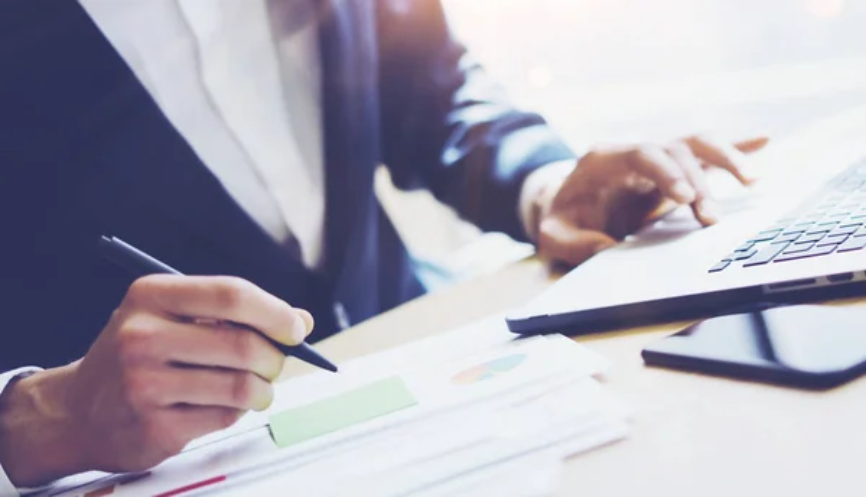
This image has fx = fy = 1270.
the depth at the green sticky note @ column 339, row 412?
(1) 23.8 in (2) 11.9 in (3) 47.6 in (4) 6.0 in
1

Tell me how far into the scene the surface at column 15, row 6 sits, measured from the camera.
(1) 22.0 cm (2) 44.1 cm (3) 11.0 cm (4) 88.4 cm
4

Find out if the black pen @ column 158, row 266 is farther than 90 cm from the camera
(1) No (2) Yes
1

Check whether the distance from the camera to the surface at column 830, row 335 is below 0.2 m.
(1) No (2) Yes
1

